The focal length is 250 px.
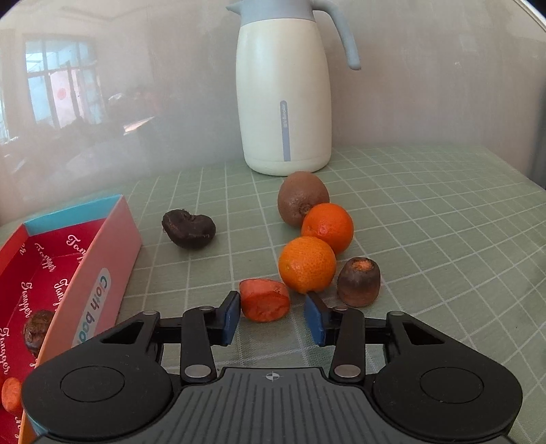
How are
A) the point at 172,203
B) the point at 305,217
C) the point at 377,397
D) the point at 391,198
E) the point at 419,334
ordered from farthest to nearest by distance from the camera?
the point at 172,203, the point at 391,198, the point at 305,217, the point at 419,334, the point at 377,397

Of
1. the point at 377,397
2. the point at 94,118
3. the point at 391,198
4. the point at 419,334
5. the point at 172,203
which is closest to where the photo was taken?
the point at 377,397

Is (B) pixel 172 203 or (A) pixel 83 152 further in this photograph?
(A) pixel 83 152

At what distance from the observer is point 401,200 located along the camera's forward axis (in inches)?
10.24

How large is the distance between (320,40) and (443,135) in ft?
1.227

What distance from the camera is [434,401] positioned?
0.042 metres

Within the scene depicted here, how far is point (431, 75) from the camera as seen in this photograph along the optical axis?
36.6cm

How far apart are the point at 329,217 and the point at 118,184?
0.408 m

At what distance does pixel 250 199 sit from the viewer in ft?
0.943

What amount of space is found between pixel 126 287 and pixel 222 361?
0.113m

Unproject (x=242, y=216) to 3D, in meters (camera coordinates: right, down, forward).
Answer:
(-0.031, -0.020, 0.262)

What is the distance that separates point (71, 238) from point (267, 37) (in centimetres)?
31.7

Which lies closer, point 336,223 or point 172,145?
point 336,223

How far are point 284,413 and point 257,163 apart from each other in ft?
1.027

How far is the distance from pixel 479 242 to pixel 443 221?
0.158 ft

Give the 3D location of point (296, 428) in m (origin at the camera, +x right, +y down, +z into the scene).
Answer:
(0.005, 0.040, 0.042)

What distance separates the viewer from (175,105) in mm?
354

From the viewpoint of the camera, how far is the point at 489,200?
9.80 inches

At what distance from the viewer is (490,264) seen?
0.549 ft

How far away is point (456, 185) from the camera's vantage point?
28.6 centimetres

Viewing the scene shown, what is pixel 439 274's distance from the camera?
0.559 ft

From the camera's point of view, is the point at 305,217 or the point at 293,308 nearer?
the point at 293,308

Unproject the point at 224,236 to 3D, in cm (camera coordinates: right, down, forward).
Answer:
(-4.6, 0.1, 23.6)
